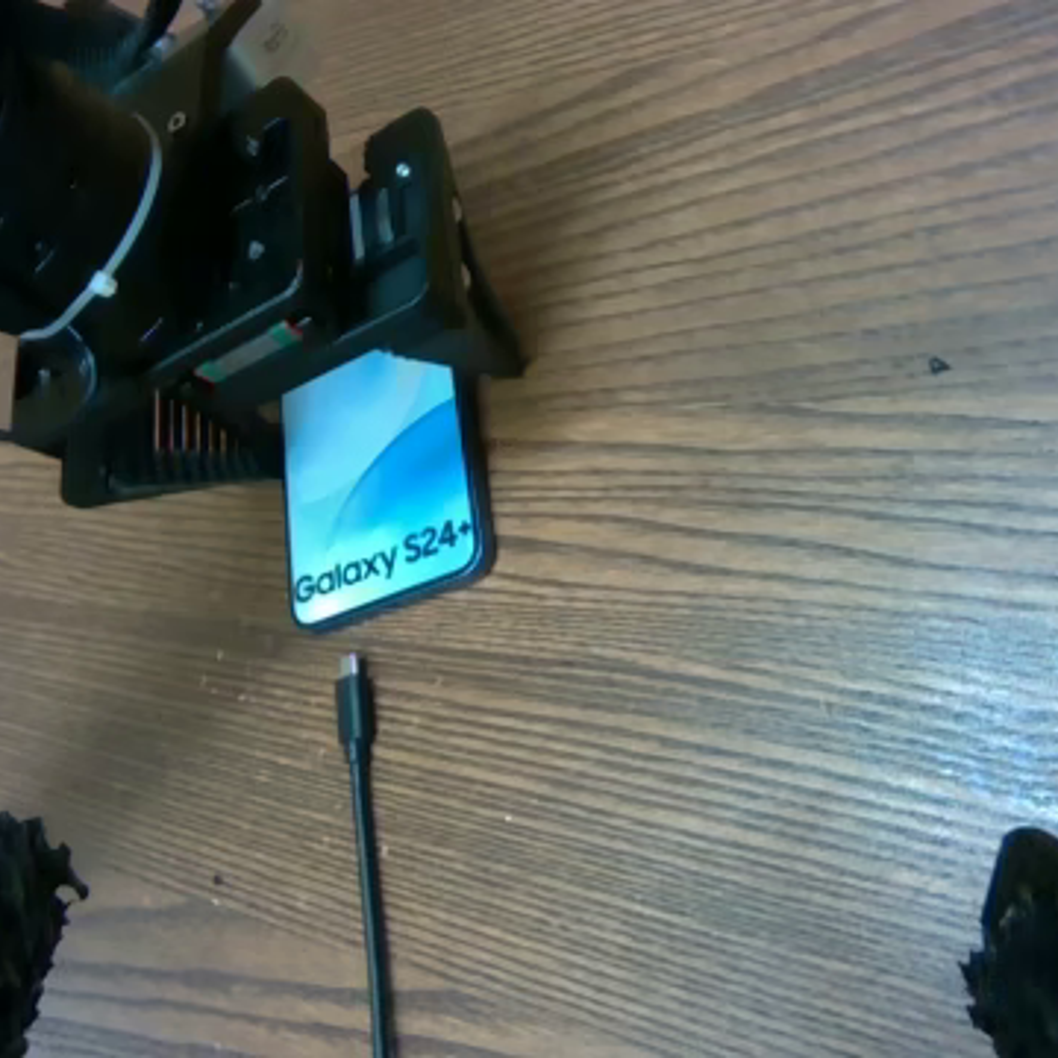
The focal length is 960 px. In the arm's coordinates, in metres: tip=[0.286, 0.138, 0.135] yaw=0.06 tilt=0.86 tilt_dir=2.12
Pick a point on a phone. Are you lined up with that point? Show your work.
Phone: pixel (383, 459)
Where the gripper would land if lowered vertically: (833, 848)
Offset right in the picture ≈ -0.129 m
Offset up in the picture ≈ 0.116 m
Picture right, in the arm's axes = (cos(yaw), sin(yaw)) = (cos(0.06), sin(0.06)) = (0.998, 0.060)
Picture up, in the arm's axes = (-sin(yaw), cos(yaw)) = (-0.060, 0.998)
Move = offset right * picture right + offset up * picture up = -0.129 * (0.998, 0.060) + 0.116 * (-0.060, 0.998) = (-0.136, 0.108) m
New position = tip + move = (0.286, 0.138) + (-0.136, 0.108) = (0.150, 0.246) m
Distance to move = sqrt((-0.136)^2 + 0.108^2) = 0.174 m
Lined up (within 0.02 m)? 0.174 >= 0.02, so no
